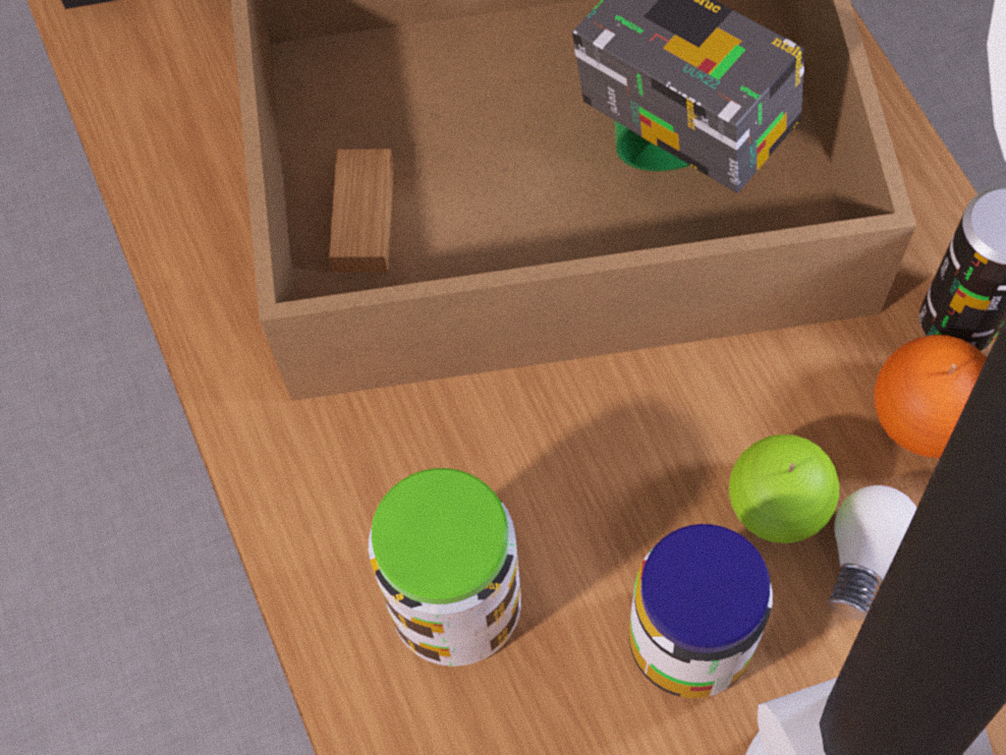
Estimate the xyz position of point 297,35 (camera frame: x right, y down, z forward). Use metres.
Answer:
(-0.153, -0.253, 1.150)

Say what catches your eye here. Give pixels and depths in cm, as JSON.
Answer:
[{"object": "box", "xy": [693, 81], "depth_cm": 93.6}, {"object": "bulb", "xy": [866, 546], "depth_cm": 93.6}]

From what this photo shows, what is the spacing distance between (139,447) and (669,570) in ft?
3.736

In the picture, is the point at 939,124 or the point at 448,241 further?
the point at 939,124

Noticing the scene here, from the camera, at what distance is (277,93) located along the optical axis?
1.136 metres

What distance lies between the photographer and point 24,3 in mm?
2147

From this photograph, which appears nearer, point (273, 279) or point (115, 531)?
point (273, 279)

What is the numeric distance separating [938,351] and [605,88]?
267 mm

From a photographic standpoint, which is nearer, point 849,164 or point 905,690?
point 905,690

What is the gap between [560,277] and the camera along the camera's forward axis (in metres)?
0.934

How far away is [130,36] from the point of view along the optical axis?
1165 millimetres

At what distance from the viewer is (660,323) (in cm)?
101.2

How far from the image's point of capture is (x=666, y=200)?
108.7 cm

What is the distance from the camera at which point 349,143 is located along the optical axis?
1116 millimetres

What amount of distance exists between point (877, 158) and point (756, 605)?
0.299 metres

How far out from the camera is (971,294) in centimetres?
95.8

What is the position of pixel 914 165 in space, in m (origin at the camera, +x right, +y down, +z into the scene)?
(0.290, -0.149, 1.095)

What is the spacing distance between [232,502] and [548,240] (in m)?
0.281
